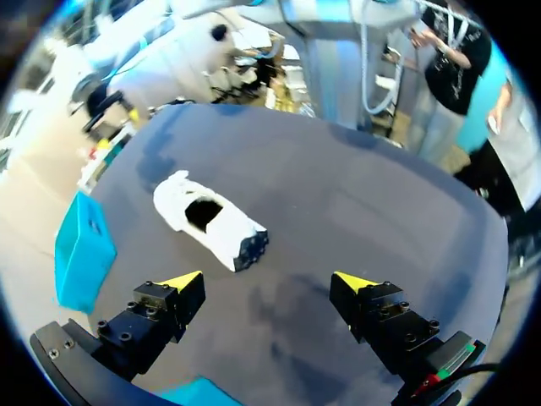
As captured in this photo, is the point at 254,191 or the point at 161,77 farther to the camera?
the point at 161,77

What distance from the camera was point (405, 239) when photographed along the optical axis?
0.247m

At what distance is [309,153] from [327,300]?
0.303 m

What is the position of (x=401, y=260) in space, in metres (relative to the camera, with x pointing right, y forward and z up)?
(0.225, 0.233, -0.089)

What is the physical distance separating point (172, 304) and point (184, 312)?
1.4 cm

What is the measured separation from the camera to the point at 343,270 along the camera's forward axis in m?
0.253

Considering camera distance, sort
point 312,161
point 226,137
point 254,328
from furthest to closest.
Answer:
point 226,137 > point 312,161 > point 254,328

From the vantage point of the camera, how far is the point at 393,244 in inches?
9.82

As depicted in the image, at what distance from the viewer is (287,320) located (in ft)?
0.763

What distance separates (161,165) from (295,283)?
0.528m

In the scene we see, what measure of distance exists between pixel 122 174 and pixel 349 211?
2.708 ft

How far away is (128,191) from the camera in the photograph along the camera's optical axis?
0.490 metres

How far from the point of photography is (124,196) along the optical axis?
484mm

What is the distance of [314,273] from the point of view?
0.262m

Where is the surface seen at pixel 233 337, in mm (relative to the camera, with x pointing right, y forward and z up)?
(-57, 231, -211)

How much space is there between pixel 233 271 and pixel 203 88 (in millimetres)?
2318

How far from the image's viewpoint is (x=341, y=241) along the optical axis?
27.7cm

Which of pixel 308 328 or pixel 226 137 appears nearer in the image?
pixel 308 328

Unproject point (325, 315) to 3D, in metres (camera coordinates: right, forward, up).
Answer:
(0.085, 0.224, -0.163)

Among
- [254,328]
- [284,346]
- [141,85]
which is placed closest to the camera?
[284,346]

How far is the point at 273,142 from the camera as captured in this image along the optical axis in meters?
0.427

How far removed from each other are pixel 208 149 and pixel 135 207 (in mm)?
289
